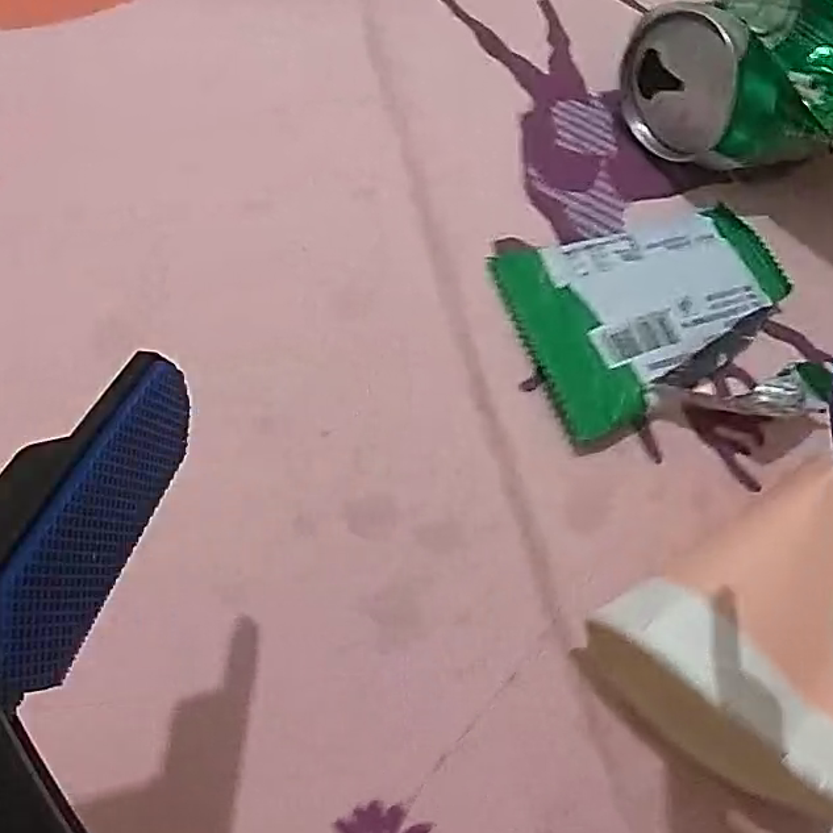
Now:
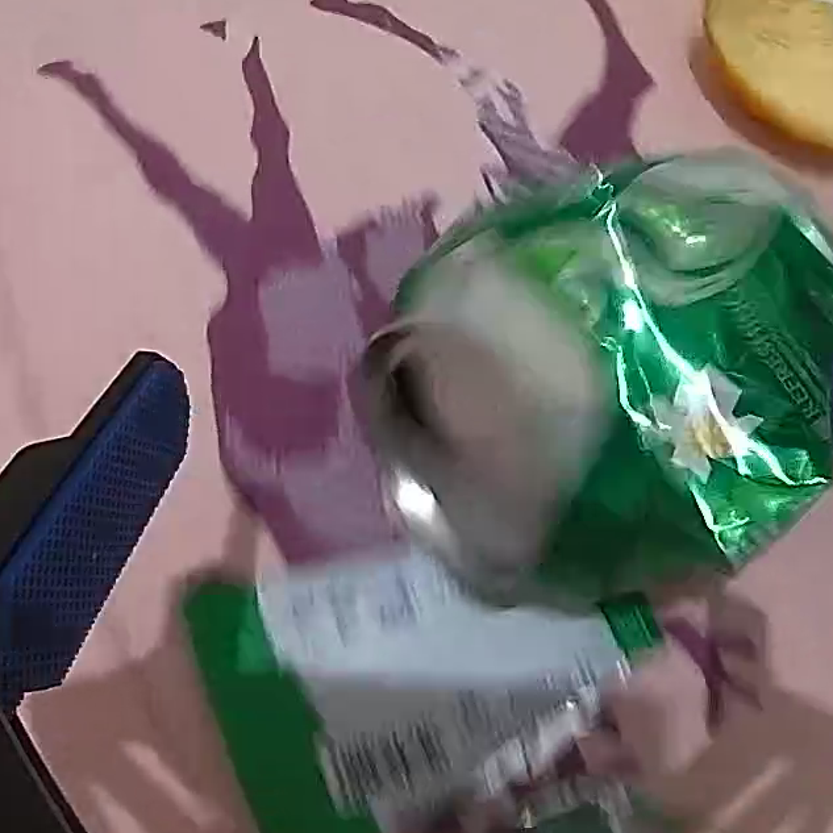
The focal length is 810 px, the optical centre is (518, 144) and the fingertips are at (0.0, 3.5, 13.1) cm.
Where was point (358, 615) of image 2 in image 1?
[607, 254]
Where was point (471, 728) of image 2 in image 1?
[679, 323]
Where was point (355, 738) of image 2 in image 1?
[607, 322]
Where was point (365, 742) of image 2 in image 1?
[622, 325]
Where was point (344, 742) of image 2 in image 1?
[608, 326]
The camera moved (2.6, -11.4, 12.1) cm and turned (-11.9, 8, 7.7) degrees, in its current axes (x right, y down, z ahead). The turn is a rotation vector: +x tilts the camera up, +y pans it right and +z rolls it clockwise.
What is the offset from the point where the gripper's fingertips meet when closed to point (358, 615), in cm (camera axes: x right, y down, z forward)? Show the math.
Match in image 1: (607, 254)
Lens distortion: too large to triangulate
Depth ~ 14.1 cm
Right of the camera ~ -3.2 cm
Down from the camera ~ 9.5 cm
Offset = (right, down, depth) - fingertips = (-3.2, 9.5, 14.1) - (0.0, 3.5, 13.1) = (-3.2, 6.0, 1.0) cm
Would the fingertips close on that exact spot? no
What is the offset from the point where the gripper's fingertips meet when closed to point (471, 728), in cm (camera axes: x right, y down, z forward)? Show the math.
Match in image 1: (679, 323)
Lens distortion: too large to triangulate
Depth ~ 13.1 cm
Right of the camera ~ -0.9 cm
Down from the camera ~ 11.7 cm
Offset = (right, down, depth) - fingertips = (-0.9, 11.7, 13.1) - (0.0, 3.5, 13.1) = (-0.9, 8.2, 0.0) cm
Would the fingertips close on that exact spot? no
